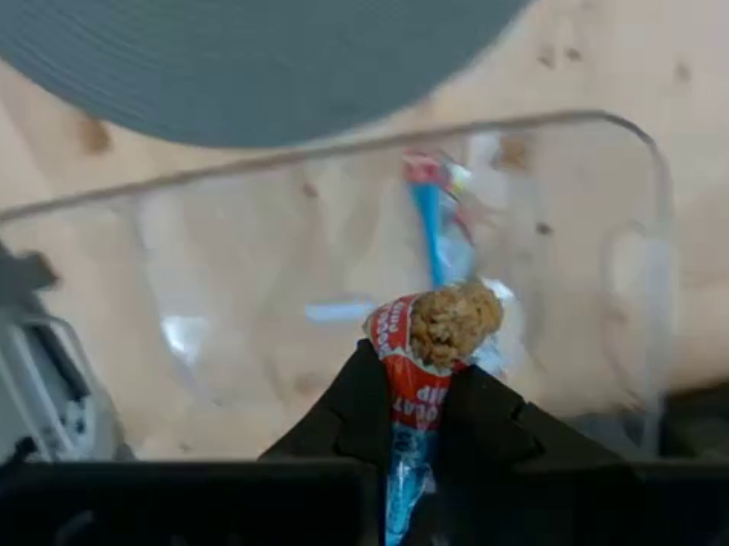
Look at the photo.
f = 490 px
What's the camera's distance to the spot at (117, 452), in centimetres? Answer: approx. 32.7 centimetres
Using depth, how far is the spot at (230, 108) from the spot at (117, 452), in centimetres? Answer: approx. 24.3 centimetres
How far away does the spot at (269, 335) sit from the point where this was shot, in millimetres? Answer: approx. 290 millimetres
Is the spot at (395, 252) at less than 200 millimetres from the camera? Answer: no
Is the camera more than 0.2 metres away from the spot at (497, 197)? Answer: yes
